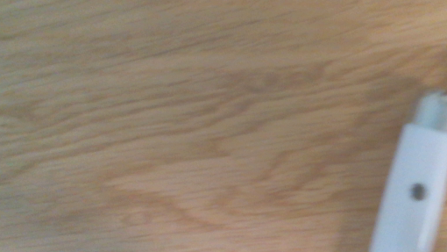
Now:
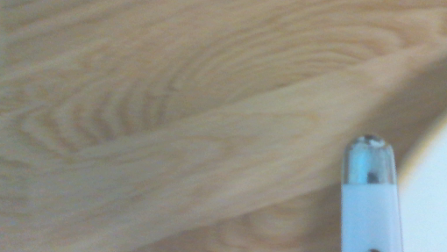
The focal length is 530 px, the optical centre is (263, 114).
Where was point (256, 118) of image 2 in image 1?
out of view
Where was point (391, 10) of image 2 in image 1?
out of view
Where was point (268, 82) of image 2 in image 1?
out of view
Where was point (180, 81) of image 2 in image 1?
out of view
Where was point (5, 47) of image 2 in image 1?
out of view
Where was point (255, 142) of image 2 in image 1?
out of view
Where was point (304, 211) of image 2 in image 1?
out of view
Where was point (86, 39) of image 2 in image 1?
out of view
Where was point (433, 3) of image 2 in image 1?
out of view
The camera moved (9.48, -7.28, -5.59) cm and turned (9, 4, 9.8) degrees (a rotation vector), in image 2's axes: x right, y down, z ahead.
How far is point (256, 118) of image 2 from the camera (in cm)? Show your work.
Match in image 1: out of view, so can't triangulate
Depth ≈ 24.8 cm
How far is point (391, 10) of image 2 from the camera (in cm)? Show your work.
Match in image 1: out of view, so can't triangulate
Depth ≈ 25.6 cm
